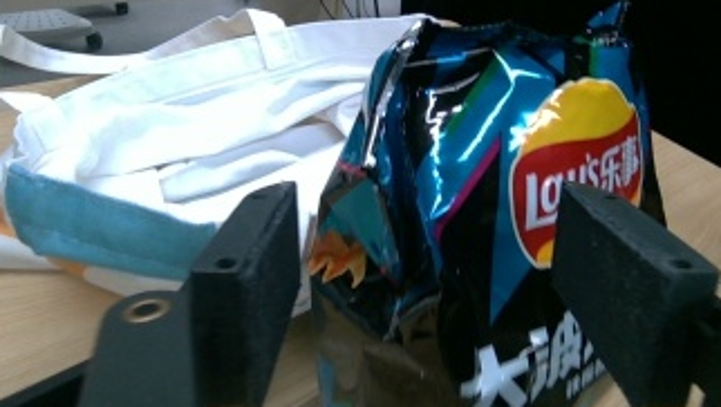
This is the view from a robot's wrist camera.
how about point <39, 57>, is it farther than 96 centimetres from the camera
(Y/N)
N
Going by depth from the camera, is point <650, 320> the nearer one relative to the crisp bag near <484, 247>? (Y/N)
Y
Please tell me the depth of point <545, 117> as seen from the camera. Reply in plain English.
The estimated depth of point <545, 117> from the camera is 11.9 centimetres.
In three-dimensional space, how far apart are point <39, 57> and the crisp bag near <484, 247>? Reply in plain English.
From point <39, 57> to the crisp bag near <484, 247> it is 44.8 centimetres.
